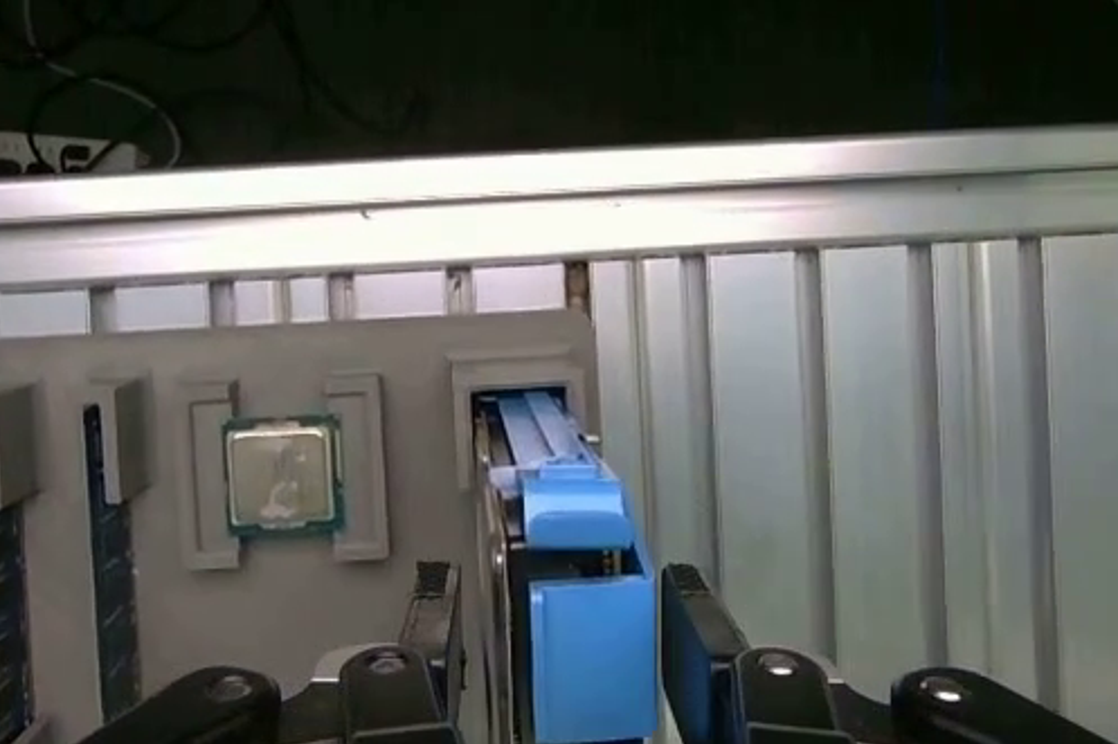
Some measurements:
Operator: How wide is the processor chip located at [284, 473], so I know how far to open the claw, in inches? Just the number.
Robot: 1.4
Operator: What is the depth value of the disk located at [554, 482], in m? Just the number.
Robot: 0.164
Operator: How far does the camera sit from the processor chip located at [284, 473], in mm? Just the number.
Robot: 278
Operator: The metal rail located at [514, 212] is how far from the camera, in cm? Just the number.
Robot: 30.2
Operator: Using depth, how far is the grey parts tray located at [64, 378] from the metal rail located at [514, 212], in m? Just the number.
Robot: 0.156
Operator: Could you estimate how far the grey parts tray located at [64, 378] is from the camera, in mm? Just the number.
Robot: 287
